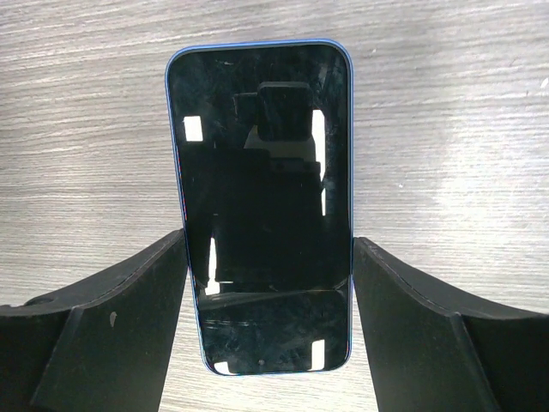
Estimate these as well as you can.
For the phone, the width is 2.7 inches.
The overall length of the phone works out to 5.6 inches.
